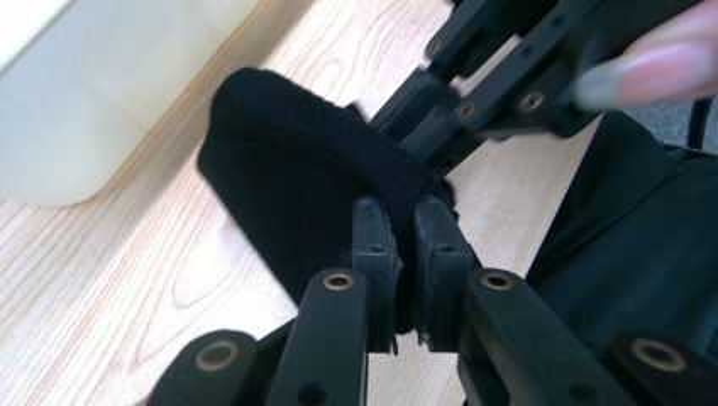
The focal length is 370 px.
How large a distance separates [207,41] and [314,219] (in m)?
0.131

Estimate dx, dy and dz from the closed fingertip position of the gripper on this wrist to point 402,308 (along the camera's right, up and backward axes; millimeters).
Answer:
(1, -19, 23)

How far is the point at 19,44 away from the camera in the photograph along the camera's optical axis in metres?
0.110

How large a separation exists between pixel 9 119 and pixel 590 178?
29.1cm

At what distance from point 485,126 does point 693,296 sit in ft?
0.583

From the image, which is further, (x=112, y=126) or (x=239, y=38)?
(x=239, y=38)

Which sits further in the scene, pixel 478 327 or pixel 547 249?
pixel 547 249

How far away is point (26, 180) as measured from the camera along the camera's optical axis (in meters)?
0.141

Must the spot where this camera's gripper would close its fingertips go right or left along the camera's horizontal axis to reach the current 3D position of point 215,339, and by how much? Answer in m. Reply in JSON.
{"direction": "left", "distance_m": 0.033}

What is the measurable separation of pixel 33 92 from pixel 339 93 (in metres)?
0.121

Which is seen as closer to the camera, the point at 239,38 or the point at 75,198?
the point at 75,198

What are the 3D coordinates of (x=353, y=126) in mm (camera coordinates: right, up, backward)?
(-2, 20, -96)

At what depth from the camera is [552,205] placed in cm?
17.4

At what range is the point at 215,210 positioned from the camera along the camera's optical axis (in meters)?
0.175

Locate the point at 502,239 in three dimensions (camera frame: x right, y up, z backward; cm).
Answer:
(6.6, -1.7, -17.1)

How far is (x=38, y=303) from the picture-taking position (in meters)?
0.165

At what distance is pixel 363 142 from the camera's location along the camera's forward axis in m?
0.096

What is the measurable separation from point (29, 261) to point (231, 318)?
3.92 inches

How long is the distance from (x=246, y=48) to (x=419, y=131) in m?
0.127

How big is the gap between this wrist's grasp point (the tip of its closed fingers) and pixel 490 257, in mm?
77

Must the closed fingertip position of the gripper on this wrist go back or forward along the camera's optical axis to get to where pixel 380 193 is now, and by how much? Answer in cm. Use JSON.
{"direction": "back", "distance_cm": 1.8}

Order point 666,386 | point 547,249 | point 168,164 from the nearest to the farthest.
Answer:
point 666,386 → point 168,164 → point 547,249

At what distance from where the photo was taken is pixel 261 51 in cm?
19.5

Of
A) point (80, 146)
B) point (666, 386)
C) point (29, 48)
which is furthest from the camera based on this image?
point (80, 146)

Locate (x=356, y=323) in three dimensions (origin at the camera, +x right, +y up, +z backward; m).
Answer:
(0.000, -0.020, -0.060)

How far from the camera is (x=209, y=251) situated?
170 millimetres

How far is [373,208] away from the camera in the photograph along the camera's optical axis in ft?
0.305
